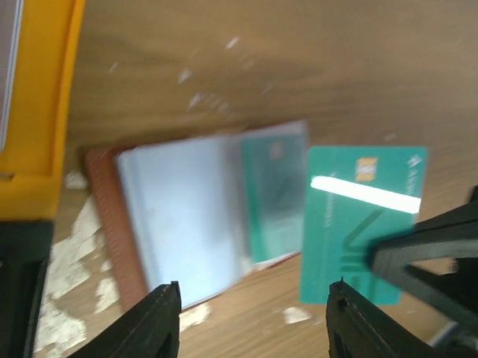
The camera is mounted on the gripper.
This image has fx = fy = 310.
Query: What's the lateral misalignment of the teal credit card at pixel [363, 189] relative to the jaws? Answer in mm.
Result: right: 53
Query: What's the forward offset of the teal credit card at pixel [363, 189] from the fingertips along the tool axis? Answer in mm. Number only.
Result: 64
Query: vertical distance from gripper axis to the teal credit card at pixel [363, 189] (tool frame)? Answer in mm.
Result: up: 9
